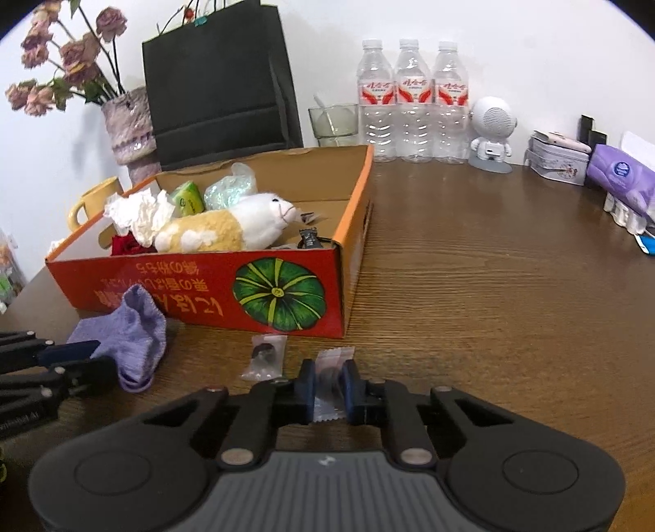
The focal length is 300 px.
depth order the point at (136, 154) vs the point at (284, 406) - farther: The point at (136, 154).
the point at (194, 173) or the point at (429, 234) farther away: The point at (194, 173).
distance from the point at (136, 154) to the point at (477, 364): 64.3 centimetres.
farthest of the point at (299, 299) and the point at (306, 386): The point at (299, 299).
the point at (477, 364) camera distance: 16.9 centimetres.
